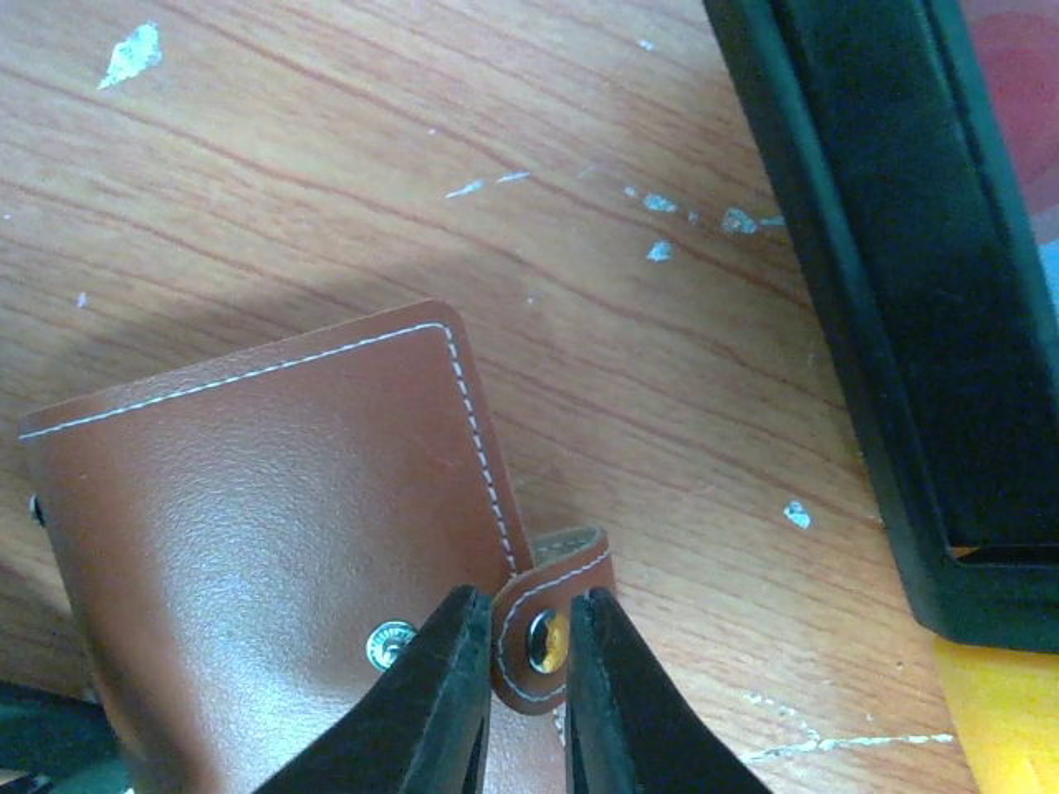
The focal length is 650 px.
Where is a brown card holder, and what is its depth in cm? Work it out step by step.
Location: (255, 505)
Edges: (91, 659), (524, 536)
Size in pixels = sqrt((524 - 91)**2 + (659 - 536)**2) = 450 px
Real size ~ 7.7 cm
Distance from the camera = focal length * real size / size in pixels = 650 * 7.7 / 450 = 11.1 cm
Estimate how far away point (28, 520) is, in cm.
11.7
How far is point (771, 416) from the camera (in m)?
0.129
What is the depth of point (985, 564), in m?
0.095
